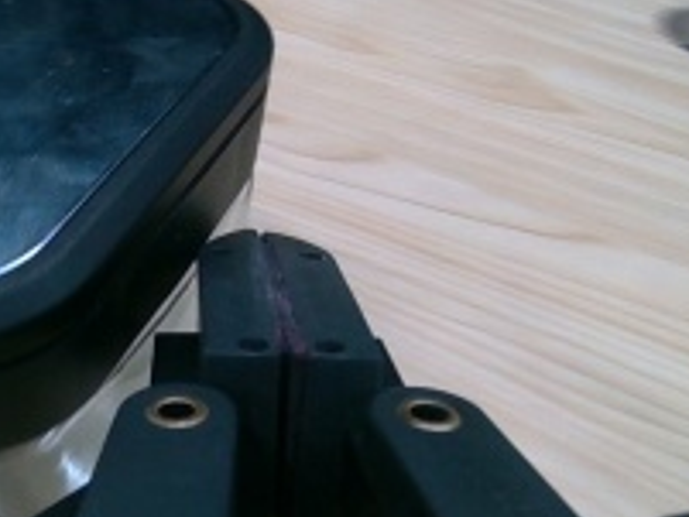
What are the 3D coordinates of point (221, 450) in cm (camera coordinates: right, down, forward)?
(-1.1, 1.7, 6.5)

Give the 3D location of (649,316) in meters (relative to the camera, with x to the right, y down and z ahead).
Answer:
(0.073, 0.015, 0.201)

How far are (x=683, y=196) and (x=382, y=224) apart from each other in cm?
9.4

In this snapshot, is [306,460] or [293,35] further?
[293,35]

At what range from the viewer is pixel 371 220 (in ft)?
0.68

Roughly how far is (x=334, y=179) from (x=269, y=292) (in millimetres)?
129

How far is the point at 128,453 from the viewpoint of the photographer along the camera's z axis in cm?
6.3

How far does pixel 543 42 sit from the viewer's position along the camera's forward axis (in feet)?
0.97

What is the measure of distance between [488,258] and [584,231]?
0.03 metres

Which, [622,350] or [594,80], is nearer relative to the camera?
[622,350]

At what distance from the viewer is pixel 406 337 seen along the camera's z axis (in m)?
0.18

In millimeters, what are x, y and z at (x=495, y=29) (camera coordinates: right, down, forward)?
(54, -86, 297)

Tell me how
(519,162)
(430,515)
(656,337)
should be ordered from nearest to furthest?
(430,515), (656,337), (519,162)

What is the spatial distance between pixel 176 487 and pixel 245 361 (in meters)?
0.02

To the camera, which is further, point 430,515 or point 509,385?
point 509,385

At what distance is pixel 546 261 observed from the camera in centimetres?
20.9

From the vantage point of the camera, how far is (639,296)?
0.674 feet

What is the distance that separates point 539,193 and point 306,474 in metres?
0.17

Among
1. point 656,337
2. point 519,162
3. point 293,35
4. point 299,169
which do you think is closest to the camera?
point 656,337

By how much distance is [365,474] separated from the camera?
7.3 centimetres

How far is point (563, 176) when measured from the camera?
0.24 metres

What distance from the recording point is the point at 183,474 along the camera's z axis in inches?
2.43

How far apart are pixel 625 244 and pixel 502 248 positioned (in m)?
0.04
